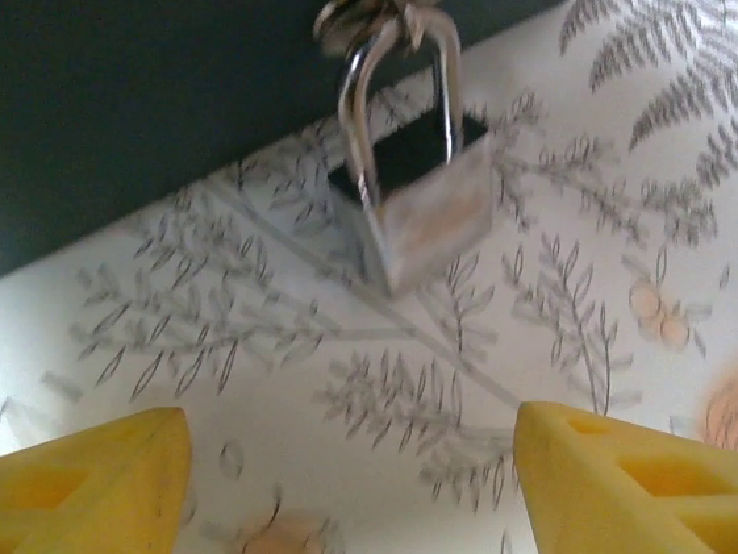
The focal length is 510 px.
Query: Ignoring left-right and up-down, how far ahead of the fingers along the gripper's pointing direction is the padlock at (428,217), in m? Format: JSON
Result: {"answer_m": 0.021}
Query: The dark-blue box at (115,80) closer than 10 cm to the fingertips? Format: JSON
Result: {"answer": true}
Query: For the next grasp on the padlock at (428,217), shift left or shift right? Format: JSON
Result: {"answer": "right"}
